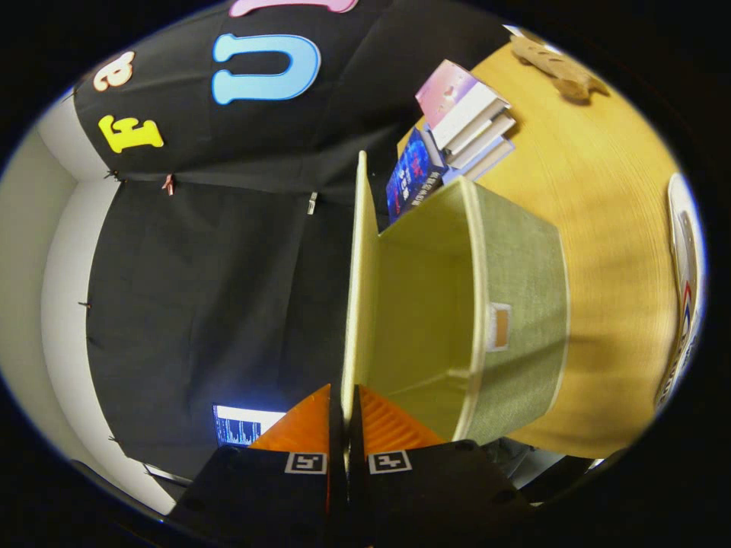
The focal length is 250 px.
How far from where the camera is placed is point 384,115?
2.038 feet

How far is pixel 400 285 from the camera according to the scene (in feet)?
1.181

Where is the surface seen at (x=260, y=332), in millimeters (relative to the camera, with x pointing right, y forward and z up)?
(-390, 846, -247)

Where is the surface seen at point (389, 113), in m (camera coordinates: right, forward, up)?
(0.085, 0.611, 0.562)

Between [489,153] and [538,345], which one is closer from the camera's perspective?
[538,345]

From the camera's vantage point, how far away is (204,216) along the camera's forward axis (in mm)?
827

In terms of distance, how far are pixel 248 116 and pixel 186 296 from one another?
2.516 ft

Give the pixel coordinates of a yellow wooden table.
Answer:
(607, 229)

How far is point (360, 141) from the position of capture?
0.749m

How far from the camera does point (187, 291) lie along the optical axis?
772mm

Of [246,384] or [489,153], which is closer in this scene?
[489,153]

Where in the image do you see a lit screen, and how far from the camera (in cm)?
(244, 425), 64.0 cm

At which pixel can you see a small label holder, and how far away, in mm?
[500,326], 166 mm

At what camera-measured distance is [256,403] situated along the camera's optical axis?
2.608 ft

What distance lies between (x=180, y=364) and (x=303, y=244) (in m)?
0.753

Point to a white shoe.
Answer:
(684, 289)

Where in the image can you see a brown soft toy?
(560,71)

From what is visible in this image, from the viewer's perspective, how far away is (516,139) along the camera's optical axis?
0.996 feet

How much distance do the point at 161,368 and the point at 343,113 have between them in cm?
124.6

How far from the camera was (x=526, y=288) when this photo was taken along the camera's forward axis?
0.621ft

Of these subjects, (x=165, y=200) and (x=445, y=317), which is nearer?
(x=445, y=317)

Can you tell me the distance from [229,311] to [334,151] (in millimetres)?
778
